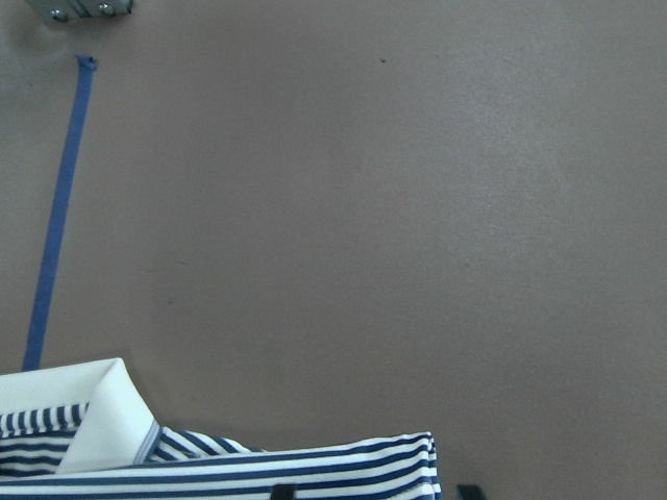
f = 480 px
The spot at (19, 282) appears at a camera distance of 0.27 meters.
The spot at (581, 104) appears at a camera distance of 0.25 meters.
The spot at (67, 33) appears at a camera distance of 0.31 meters.
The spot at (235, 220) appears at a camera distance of 0.26 meters.
